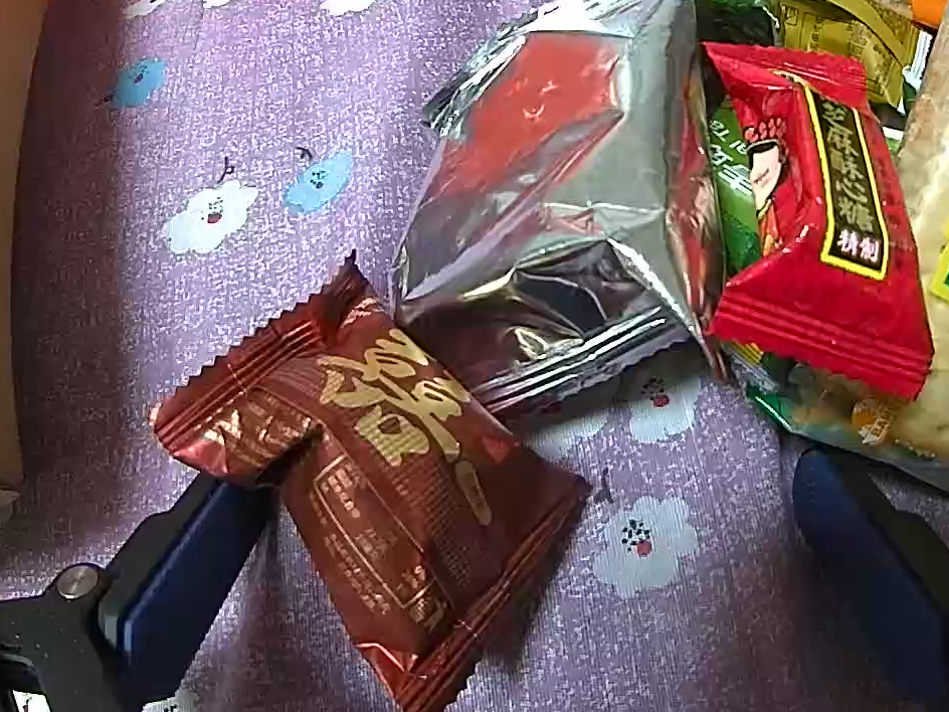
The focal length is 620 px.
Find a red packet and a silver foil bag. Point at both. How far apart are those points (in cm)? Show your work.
Red packet: at (829, 298), depth ≈ 7.9 cm
Silver foil bag: at (562, 243), depth ≈ 9.6 cm
Difference in the image plane ≈ 3.8 cm
Depth difference = 9.6 - 7.9 = 1.7 cm
Distance = √(difference in the image plane² + depth difference²) = √(3.8² + 1.7²) = 4.2 cm
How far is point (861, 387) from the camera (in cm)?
9.3
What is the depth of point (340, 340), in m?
0.10
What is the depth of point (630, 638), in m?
0.10
